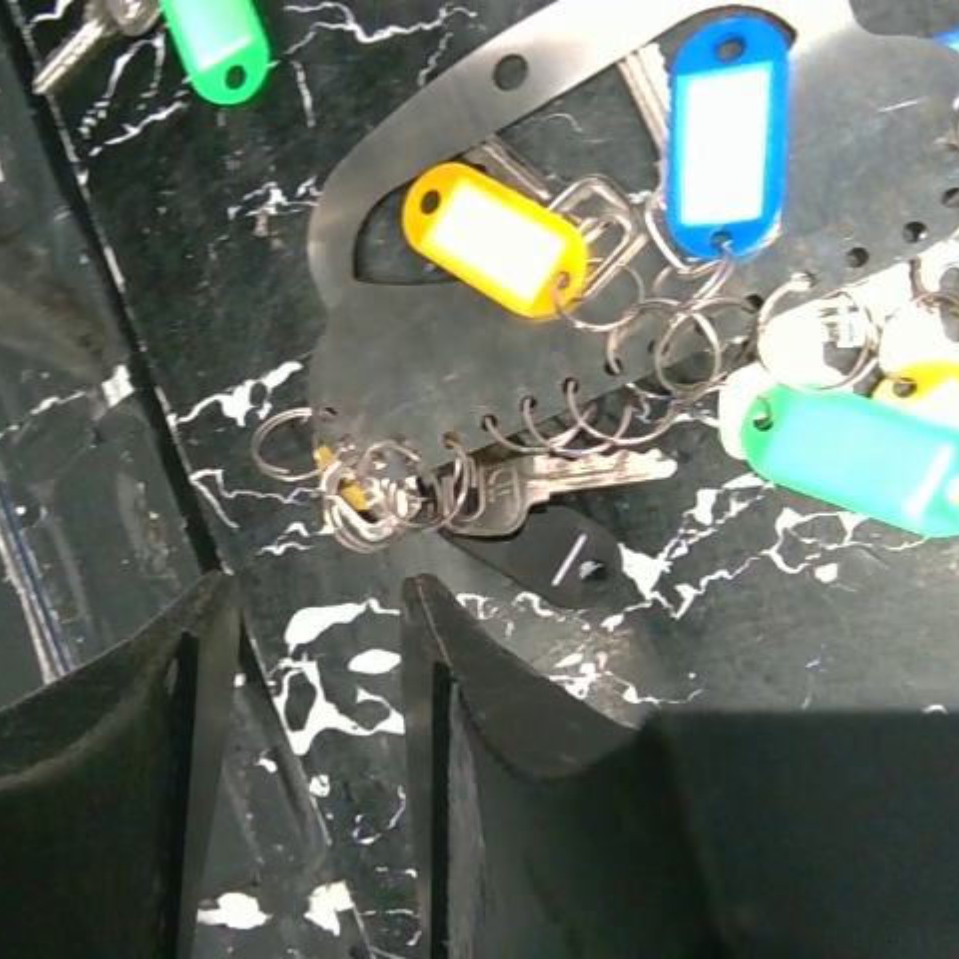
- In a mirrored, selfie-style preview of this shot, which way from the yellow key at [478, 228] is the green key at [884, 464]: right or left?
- left
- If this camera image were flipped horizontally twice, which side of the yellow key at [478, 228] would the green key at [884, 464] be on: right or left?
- right
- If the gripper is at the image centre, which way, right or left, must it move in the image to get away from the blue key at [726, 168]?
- left
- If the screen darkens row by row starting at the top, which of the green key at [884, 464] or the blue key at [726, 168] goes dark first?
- the blue key
